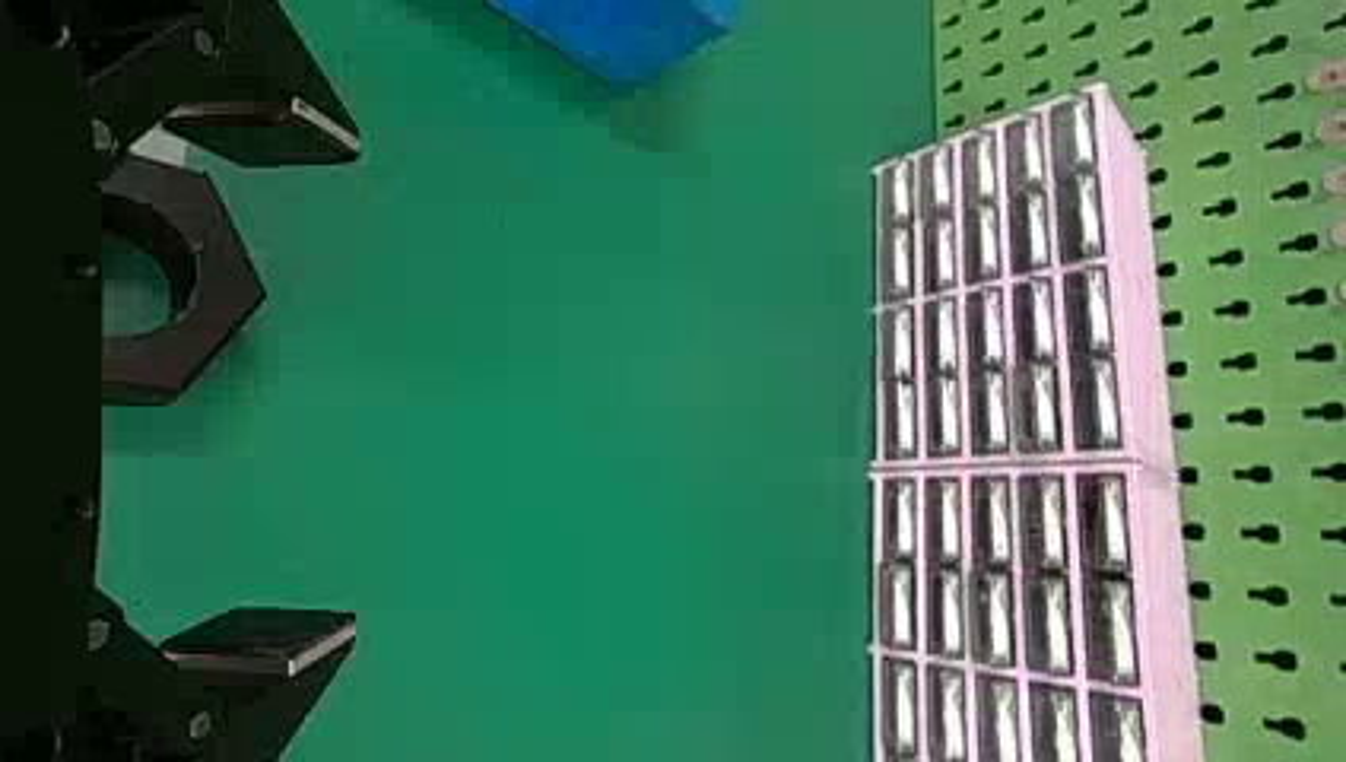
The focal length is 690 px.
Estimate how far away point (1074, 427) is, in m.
0.547
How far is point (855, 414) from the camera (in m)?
0.663
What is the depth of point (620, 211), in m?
0.479
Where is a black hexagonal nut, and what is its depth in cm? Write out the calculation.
Location: (166, 214)
Endpoints: (184, 169), (184, 388)
Span in the image = 388 - 169 = 219 px
Actual span: about 8.2 cm
Distance = focal length * actual span / span in the image = 690 * 8.2 / 219 = 25.8 cm
